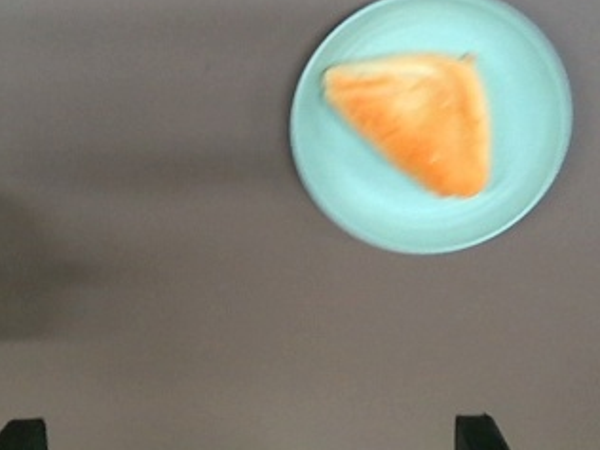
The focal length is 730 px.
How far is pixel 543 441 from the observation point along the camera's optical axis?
0.659m

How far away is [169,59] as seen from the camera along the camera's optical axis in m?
0.541

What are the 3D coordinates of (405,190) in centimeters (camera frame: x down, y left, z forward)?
(-2.7, -8.0, 55.8)

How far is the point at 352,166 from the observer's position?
55.4cm

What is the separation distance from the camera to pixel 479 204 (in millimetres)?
558

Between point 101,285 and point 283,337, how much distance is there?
16.0 cm

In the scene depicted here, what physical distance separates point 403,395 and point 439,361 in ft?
0.152

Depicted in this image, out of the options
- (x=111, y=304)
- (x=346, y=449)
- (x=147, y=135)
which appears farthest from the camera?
(x=346, y=449)

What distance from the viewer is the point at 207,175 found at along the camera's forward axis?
57.7 centimetres

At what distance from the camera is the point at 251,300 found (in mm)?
620

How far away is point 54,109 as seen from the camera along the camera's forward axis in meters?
0.563

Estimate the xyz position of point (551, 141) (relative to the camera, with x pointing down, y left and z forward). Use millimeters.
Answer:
(-62, -185, 534)

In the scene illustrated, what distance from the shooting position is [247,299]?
620 mm

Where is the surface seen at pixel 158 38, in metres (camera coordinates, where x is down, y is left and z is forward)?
(-0.138, 0.105, 0.535)

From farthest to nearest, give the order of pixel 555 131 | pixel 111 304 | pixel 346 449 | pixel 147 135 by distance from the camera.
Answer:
pixel 346 449 → pixel 111 304 → pixel 147 135 → pixel 555 131

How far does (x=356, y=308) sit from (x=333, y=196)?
110 mm

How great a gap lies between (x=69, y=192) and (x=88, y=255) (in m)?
0.057

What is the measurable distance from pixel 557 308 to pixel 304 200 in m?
0.226

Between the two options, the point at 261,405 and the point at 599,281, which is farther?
the point at 261,405

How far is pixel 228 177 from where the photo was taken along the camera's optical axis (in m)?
0.576

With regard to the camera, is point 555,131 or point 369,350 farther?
point 369,350

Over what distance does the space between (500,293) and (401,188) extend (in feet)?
0.418

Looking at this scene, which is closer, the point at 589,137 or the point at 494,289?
the point at 589,137
